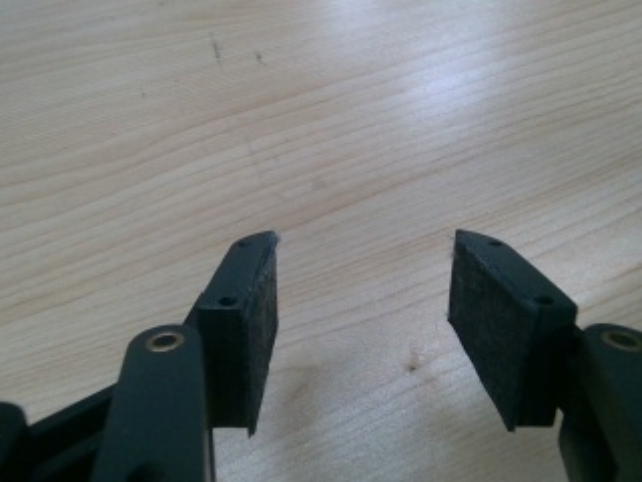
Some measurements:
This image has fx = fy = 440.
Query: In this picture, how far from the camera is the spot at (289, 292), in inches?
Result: about 5.9 inches
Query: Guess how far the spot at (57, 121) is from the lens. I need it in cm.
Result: about 21.7 centimetres
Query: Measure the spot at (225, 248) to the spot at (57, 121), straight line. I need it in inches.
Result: about 5.0 inches
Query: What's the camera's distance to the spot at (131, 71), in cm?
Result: about 23.8 centimetres
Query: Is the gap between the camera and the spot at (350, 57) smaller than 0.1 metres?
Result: no
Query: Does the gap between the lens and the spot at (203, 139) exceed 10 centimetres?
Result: yes
